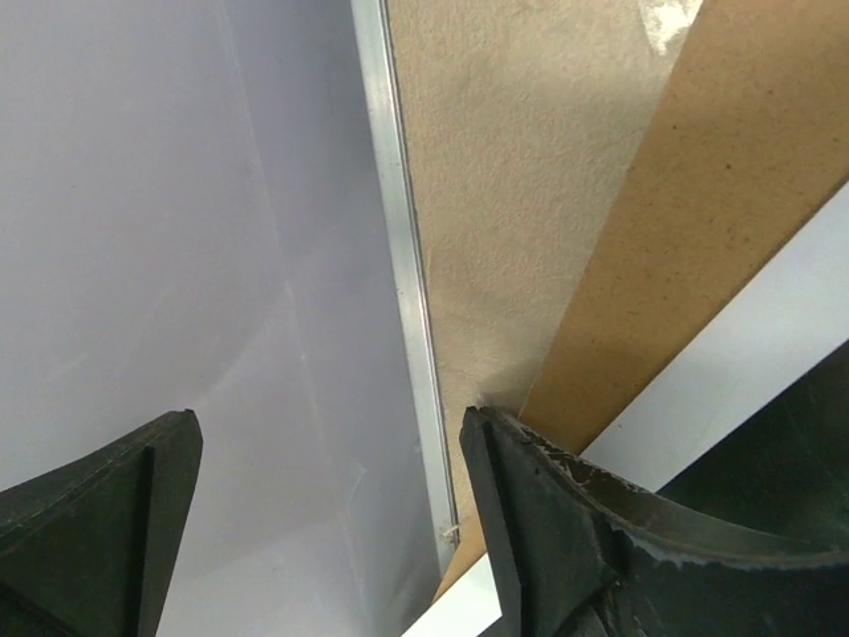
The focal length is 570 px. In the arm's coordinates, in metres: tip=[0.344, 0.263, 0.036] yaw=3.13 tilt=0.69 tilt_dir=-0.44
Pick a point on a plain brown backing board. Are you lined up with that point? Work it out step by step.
Plain brown backing board: at (793, 82)
Spot straight below the gripper: (416, 353)
Error right in the image: about 0.069 m
Error up in the image: about 0.087 m
Image right, in the arm's axes = (cos(yaw), sin(yaw)) = (cos(3.13), sin(3.13)) = (-1.000, 0.012)
Image up, in the arm's axes = (-sin(yaw), cos(yaw)) = (-0.012, -1.000)
Move = error right * image right + error up * image up = 0.069 * (-1.000, 0.012) + 0.087 * (-0.012, -1.000) = (-0.070, -0.086) m
New position = tip + move = (0.344, 0.263) + (-0.070, -0.086) = (0.274, 0.177) m
Distance to move = sqrt((-0.070)^2 + (-0.086)^2) = 0.111 m
Lined up (within 0.02 m)? 0.111 >= 0.02, so no
